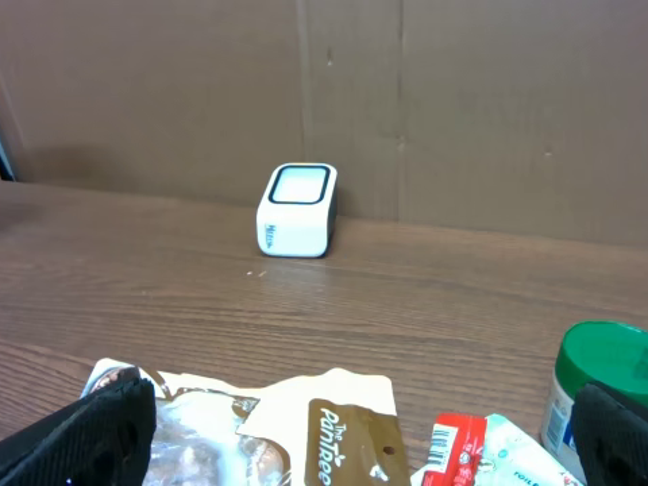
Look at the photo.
gap fingertips the barcode at (444, 432):
20.3 cm.
lateral correction for the dark green ribbed cap at (613, 353):
Right.
end effector to the dark green ribbed cap at (613, 353) axial:
13.5 cm.
